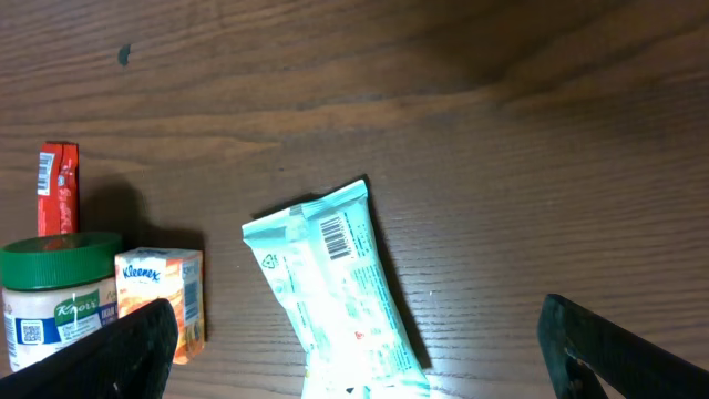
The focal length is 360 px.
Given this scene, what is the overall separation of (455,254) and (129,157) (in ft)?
0.788

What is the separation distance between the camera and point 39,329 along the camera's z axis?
0.217 m

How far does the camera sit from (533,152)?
0.199m

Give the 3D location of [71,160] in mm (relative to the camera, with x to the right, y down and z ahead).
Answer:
(-215, -29, 273)

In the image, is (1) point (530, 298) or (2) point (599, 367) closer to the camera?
(2) point (599, 367)

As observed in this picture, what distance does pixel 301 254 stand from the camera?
0.703ft

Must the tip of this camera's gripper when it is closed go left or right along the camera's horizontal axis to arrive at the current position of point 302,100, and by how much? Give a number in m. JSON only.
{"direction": "left", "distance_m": 0.030}

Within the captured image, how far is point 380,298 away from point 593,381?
0.433 ft

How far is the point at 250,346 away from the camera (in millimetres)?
255

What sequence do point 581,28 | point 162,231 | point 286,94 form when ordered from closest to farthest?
point 581,28 → point 286,94 → point 162,231

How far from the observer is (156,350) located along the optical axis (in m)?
0.085

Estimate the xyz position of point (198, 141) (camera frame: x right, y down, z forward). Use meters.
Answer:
(-0.105, -0.039, 0.248)

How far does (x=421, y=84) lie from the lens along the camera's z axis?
0.209 meters

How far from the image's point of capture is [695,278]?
0.187 metres

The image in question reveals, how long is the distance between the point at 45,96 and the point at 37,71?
21 mm

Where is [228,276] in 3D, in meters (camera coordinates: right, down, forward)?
(-0.086, 0.055, 0.253)

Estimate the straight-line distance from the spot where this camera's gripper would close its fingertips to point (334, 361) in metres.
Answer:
0.133

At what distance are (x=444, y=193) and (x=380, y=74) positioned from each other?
8.0cm

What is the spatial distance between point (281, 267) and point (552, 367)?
0.157 meters

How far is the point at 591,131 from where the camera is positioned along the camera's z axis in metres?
0.191

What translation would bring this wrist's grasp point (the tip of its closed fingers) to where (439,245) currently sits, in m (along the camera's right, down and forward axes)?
(0.053, -0.006, 0.121)

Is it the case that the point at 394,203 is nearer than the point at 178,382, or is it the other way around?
the point at 394,203

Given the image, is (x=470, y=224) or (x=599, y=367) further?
(x=470, y=224)

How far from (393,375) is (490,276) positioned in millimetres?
81

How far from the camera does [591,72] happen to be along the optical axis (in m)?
0.188

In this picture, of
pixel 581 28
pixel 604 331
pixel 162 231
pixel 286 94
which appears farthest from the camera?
pixel 162 231

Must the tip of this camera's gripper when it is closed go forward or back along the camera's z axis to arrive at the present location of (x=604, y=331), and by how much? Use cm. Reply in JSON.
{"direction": "back", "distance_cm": 2.1}
